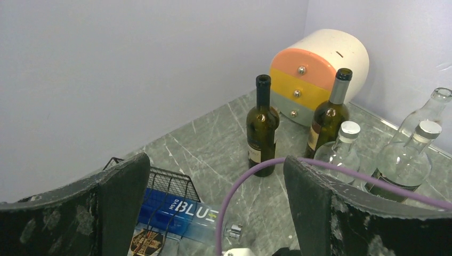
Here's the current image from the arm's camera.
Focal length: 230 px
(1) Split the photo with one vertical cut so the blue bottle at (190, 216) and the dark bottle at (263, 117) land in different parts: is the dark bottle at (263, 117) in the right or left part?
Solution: Right.
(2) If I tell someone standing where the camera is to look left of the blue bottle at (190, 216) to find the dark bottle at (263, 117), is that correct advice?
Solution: No.
